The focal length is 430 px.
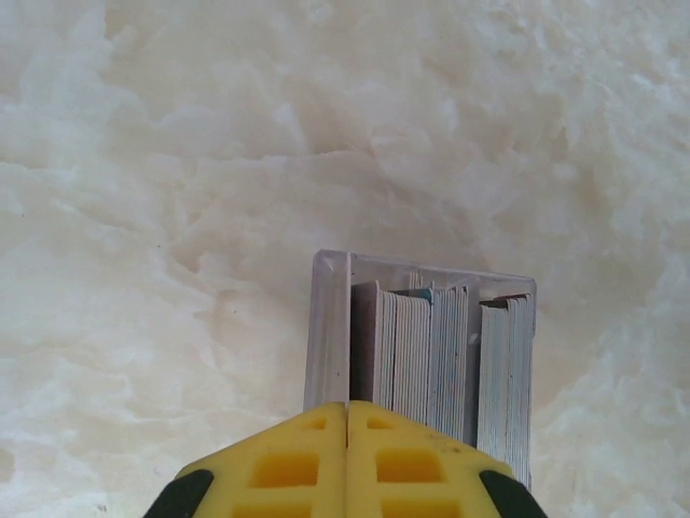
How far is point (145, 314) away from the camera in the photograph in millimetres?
169

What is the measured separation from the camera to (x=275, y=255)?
188 millimetres

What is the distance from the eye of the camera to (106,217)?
0.549 ft

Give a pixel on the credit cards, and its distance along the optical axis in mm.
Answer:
[414,344], 133 mm

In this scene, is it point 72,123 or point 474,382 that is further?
point 72,123

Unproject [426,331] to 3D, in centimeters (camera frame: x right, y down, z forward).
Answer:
(2.6, 2.2, 13.6)

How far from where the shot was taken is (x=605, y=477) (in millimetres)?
237

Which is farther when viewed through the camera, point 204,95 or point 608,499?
point 608,499

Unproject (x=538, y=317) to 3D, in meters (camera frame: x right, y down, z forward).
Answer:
(0.105, 0.029, 0.230)

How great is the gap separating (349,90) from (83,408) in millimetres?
178

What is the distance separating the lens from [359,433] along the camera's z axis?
7.5 cm

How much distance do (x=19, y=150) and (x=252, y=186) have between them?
0.088m

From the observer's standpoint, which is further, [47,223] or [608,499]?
[608,499]

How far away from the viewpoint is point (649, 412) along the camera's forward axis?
9.88 inches

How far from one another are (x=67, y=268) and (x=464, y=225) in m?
0.179

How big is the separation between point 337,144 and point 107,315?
123 mm

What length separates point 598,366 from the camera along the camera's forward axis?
241mm

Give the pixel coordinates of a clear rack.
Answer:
[331,325]

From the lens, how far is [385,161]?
0.682 feet
